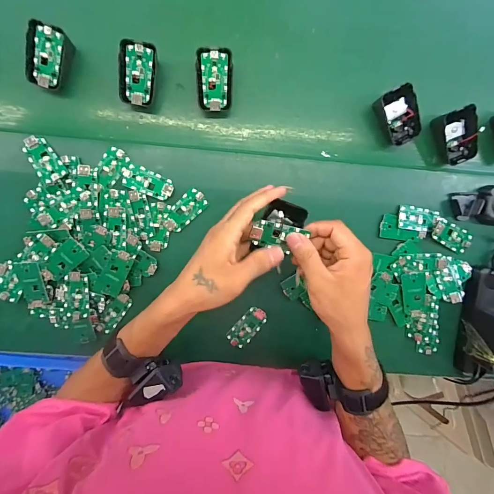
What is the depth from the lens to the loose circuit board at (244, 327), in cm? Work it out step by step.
Edges: (262, 309), (231, 346)
Real span parallel to the image plane ≈ 6.7 cm
Span in the image = √((262 - 231)² + (346 - 309)²) = 48 px
Focal length ≈ 330 px
Depth = focal length × real span / span in the image = 330 × 6.7 / 48 = 46.1 cm
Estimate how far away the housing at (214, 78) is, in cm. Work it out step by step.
Edges: (214, 48), (214, 116)
Real span parallel to the image plane ≈ 8.5 cm
Span in the image = 116 - 48 = 68 px
Depth = focal length × real span / span in the image = 330 × 8.5 / 68 = 41.2 cm
